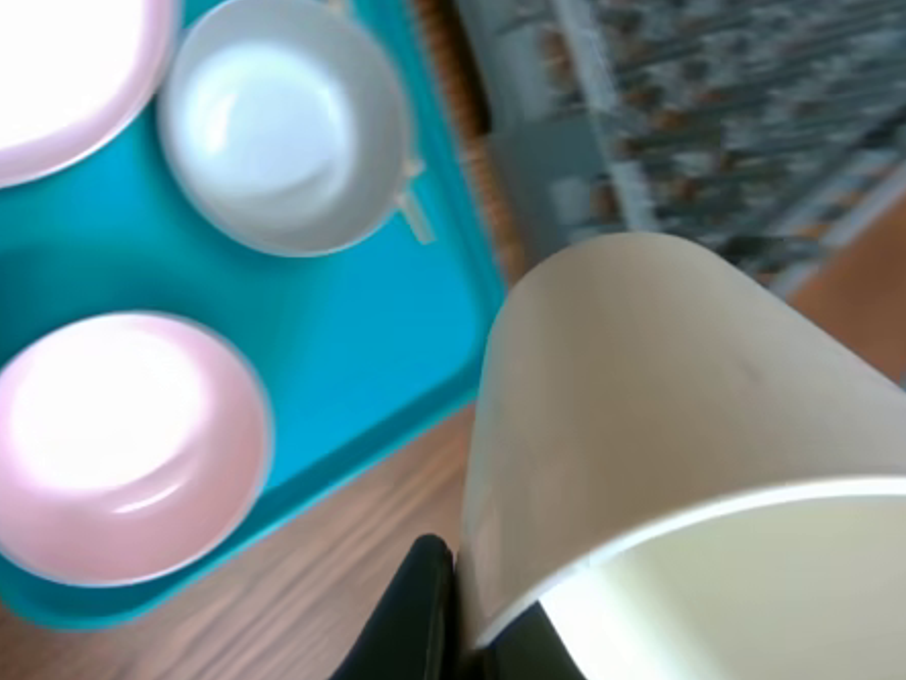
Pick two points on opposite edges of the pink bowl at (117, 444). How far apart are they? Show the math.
Real size ≈ 12.0 cm
Edge pixels: (117, 315), (117, 585)
Apparent size = 585 − 315 = 270 px
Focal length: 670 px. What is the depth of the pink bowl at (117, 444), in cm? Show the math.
Distance = focal length × real size / apparent size = 670 × 12.0 / 270 = 29.8 cm
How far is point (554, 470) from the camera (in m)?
0.07
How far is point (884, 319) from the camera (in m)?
0.71
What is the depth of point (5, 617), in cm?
31.1
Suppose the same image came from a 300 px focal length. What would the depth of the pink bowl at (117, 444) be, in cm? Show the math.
Distance = focal length × real size / apparent size = 300 × 12.0 / 270 = 13.3 cm
